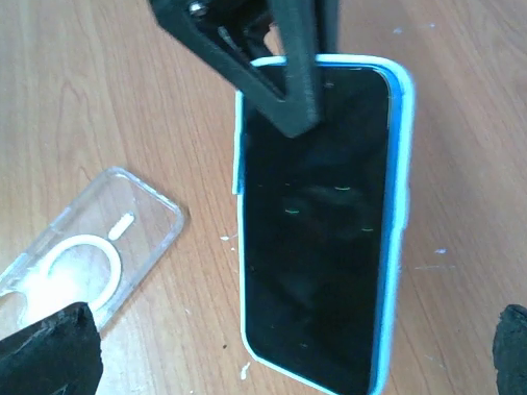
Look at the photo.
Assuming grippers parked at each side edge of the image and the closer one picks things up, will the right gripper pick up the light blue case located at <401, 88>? yes
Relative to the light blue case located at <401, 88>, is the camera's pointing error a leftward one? yes
